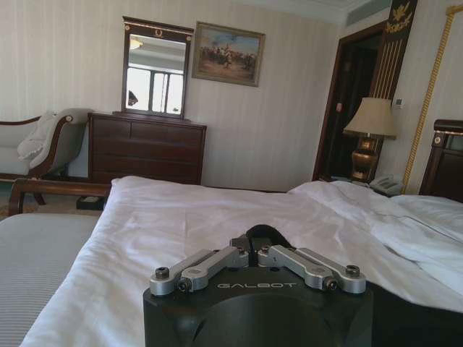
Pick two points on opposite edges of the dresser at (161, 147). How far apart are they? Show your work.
Actual size ≈ 114.2 cm
Edges: (89, 147), (203, 148)
Size in the image = √((203 − 89)² + (148 − 147)²) = 114 px
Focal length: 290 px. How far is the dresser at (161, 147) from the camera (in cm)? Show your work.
Distance = focal length × actual size / size in the image = 290 × 114.2 / 114 = 290.5 cm
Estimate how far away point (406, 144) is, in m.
2.349
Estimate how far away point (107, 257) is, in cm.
79.7
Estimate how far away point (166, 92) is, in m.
3.255
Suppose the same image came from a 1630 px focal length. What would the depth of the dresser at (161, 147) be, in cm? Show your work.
Distance = focal length × actual size / size in the image = 1630 × 114.2 / 114 = 1632.9 cm
